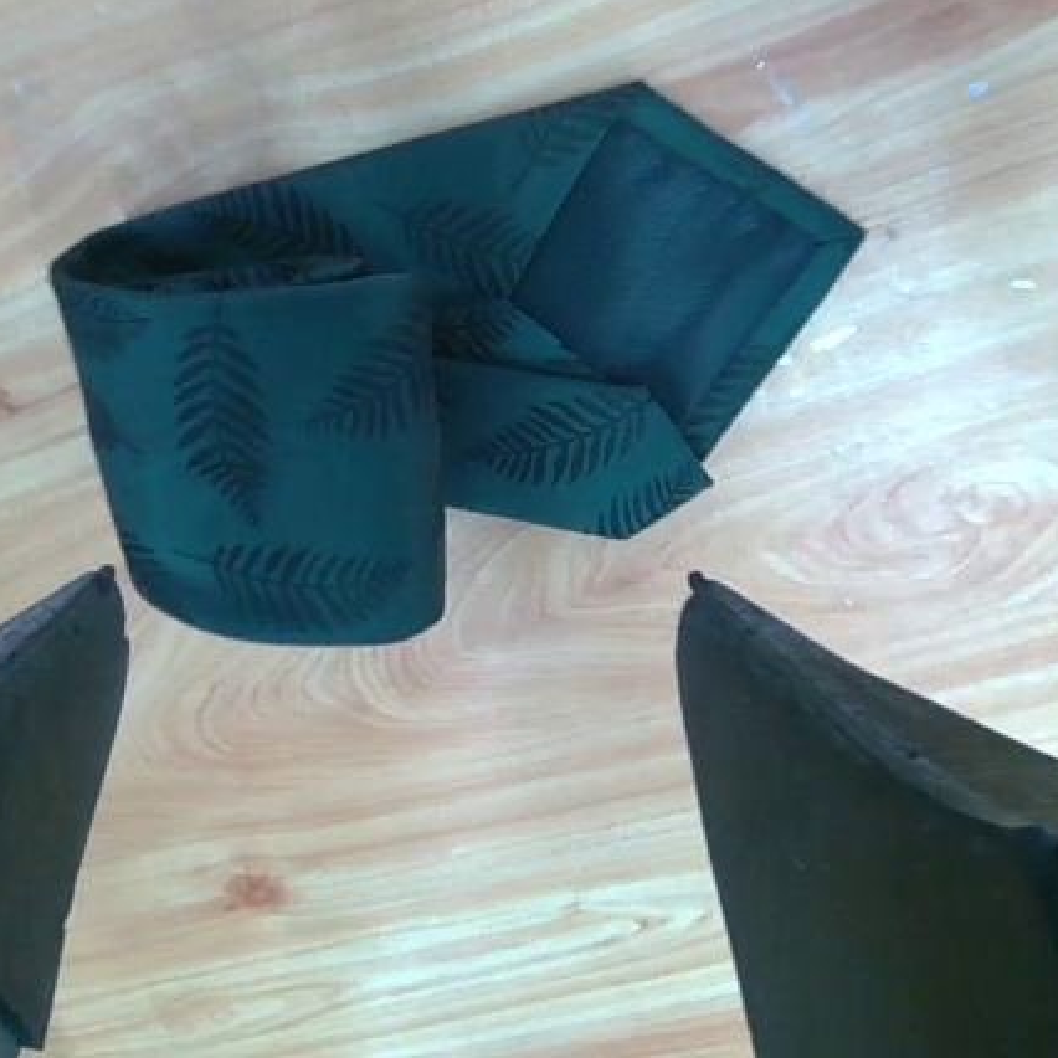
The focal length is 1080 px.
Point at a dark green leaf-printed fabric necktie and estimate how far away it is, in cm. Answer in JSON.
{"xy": [468, 319], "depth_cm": 22.4}
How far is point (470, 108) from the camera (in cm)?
22.0
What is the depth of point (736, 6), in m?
0.209
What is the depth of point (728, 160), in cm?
21.4
